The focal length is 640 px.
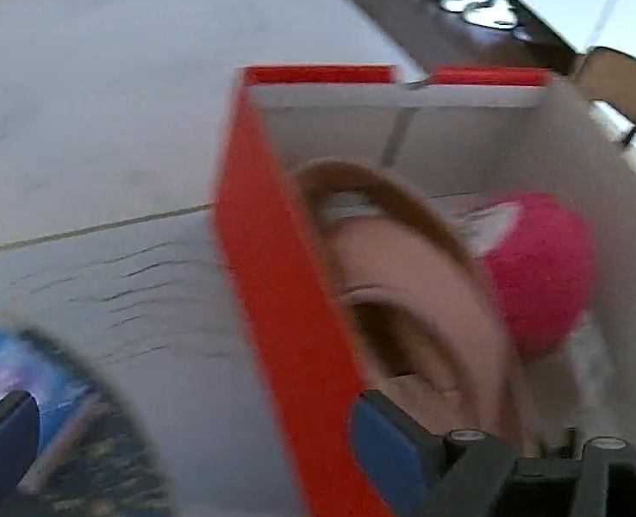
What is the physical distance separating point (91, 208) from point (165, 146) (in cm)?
7.2

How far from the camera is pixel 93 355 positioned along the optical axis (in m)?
0.307

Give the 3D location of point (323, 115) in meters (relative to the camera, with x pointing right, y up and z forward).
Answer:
(0.004, 0.075, 0.336)

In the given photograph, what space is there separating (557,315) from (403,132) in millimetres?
138

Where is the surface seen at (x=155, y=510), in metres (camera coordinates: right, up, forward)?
(-0.070, -0.114, 0.269)

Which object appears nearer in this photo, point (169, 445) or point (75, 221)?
point (169, 445)

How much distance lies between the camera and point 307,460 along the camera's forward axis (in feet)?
0.921

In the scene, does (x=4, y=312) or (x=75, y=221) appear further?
(x=75, y=221)

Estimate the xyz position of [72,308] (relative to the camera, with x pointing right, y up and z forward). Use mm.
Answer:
(-127, -26, 319)

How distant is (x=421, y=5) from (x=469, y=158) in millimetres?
2119

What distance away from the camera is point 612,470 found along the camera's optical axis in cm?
9.1

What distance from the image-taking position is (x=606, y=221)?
0.360 m

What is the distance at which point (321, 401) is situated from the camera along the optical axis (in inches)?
9.91

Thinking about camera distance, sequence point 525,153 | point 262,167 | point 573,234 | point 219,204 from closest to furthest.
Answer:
point 262,167, point 573,234, point 219,204, point 525,153

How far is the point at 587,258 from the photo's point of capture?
1.068ft

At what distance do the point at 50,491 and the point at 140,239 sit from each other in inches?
6.13

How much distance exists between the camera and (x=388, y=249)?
0.304m

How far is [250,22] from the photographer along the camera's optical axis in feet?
1.728

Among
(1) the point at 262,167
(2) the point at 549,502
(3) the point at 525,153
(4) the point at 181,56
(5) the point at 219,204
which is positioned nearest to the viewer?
(2) the point at 549,502

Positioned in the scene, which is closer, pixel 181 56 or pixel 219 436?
pixel 219 436

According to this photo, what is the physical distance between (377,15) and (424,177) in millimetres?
1945

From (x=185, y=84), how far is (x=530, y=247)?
27.5 centimetres

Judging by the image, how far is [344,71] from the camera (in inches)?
12.62
